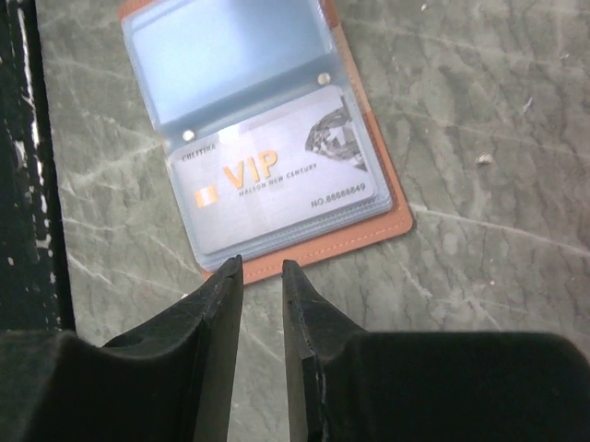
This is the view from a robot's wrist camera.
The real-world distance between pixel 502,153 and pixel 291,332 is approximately 0.147 meters.
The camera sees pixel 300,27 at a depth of 0.183 meters.
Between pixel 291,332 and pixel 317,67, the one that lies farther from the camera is pixel 317,67.
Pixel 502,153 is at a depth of 0.183 meters.
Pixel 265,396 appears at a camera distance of 0.207 meters.
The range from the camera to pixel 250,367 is 0.208 meters.
